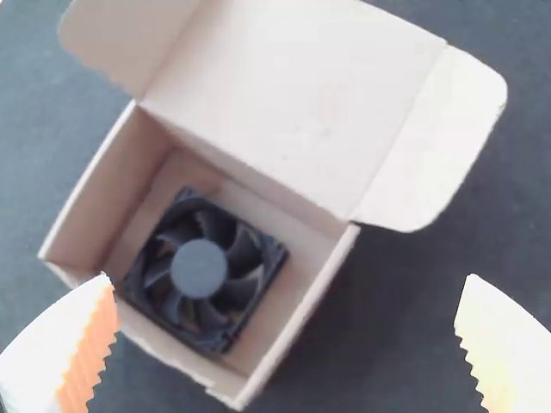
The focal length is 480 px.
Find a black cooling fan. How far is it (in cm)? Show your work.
Pixel: (204, 269)
Opposite edges: (165, 328), (235, 217)
Span in the image = sqrt((235 - 165)^2 + (328 - 217)^2) = 131 px
Physical span ≈ 9.9 cm
Depth = focal length * physical span / span in the image = 480 * 9.9 / 131 = 36.3 cm
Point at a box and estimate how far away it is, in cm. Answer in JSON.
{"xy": [259, 172], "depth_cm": 28.4}
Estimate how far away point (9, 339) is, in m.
0.368
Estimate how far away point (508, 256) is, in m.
0.340
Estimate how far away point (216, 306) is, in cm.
33.1
